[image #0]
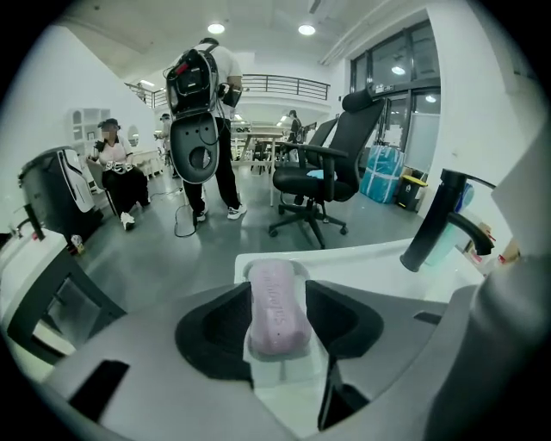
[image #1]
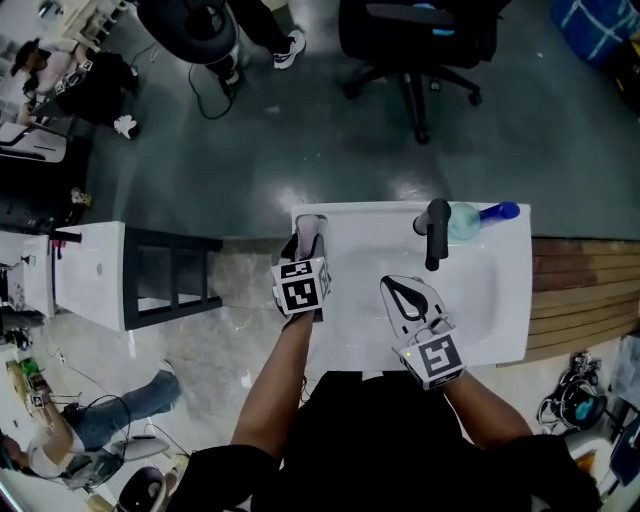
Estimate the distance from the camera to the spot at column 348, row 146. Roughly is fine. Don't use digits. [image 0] seventy centimetres
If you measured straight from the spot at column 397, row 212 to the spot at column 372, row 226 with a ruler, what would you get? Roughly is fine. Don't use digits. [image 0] eighty-eight centimetres
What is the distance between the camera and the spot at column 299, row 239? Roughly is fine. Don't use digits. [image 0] ninety-three centimetres
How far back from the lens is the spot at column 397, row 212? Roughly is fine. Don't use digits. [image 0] one hundred fifty centimetres
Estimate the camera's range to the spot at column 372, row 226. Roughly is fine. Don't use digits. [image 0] one hundred fifteen centimetres
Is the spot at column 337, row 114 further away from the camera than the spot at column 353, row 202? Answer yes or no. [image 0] yes
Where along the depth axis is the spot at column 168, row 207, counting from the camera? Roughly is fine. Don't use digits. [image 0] one hundred twenty-four centimetres
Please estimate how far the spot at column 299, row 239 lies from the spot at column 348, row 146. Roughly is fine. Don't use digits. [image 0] seventy-one centimetres
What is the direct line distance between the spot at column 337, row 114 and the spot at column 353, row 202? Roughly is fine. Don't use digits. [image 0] four hundred six centimetres
